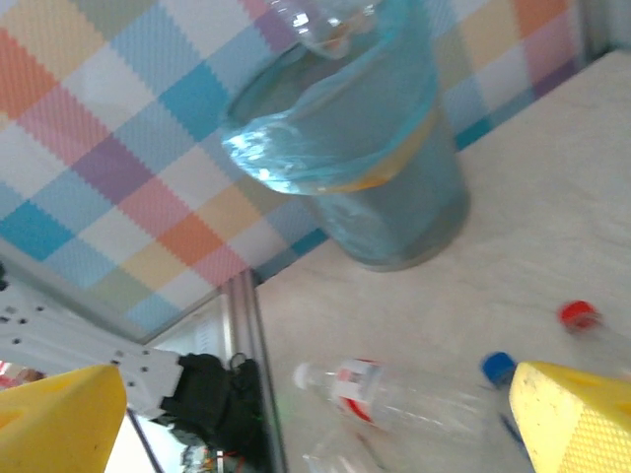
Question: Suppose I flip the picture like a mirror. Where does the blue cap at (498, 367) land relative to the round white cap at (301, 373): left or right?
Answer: left

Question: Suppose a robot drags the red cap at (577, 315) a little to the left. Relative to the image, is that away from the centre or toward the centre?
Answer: toward the centre

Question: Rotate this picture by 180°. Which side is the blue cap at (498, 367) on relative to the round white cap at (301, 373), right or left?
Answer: left

